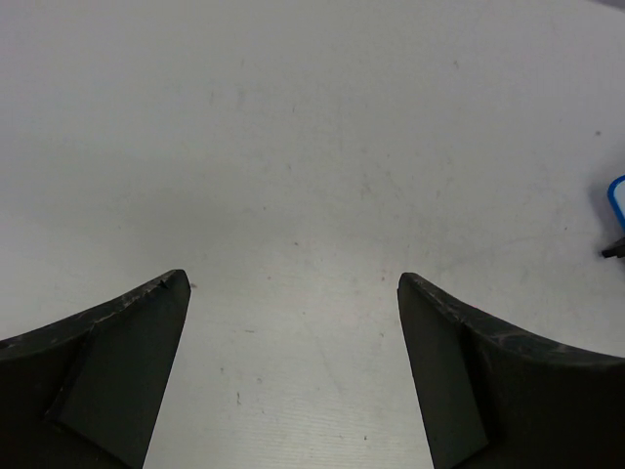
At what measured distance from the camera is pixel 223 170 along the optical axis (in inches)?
15.17

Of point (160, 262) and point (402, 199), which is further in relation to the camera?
point (402, 199)

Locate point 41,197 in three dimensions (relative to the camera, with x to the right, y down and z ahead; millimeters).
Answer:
(-242, -37, 348)

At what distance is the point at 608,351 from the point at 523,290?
0.115 meters

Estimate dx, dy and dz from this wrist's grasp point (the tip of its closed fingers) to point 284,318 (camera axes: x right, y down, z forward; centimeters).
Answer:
(-1.4, 5.8, 21.2)

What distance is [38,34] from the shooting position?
384mm

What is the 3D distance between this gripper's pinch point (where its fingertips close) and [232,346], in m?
0.223

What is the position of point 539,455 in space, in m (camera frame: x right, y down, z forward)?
(0.040, 0.037, 0.064)

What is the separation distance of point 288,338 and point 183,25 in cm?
35.1

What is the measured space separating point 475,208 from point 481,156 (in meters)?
0.067

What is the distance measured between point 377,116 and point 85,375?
1.343ft

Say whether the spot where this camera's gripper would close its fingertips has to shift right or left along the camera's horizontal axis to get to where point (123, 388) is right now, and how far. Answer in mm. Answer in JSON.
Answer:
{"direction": "left", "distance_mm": 42}

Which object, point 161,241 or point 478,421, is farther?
point 161,241

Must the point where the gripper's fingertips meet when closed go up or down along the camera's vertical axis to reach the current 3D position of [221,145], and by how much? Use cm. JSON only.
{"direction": "up", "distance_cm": 11.2}

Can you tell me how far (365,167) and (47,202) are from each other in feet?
1.025

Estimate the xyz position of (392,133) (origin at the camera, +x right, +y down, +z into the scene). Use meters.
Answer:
(0.098, -0.118, 0.431)

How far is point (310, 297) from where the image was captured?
37.0cm

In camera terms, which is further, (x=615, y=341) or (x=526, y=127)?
(x=526, y=127)

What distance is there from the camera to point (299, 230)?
384 mm

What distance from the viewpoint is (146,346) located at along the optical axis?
0.112m

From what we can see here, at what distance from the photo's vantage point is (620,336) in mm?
421

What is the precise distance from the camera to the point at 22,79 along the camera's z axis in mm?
371

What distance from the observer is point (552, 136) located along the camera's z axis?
0.471 m

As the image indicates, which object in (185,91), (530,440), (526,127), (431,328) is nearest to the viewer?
(530,440)

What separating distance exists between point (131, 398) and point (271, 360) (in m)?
0.258

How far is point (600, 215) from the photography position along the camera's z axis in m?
0.455

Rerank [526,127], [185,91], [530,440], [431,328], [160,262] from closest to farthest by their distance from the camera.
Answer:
[530,440]
[431,328]
[160,262]
[185,91]
[526,127]
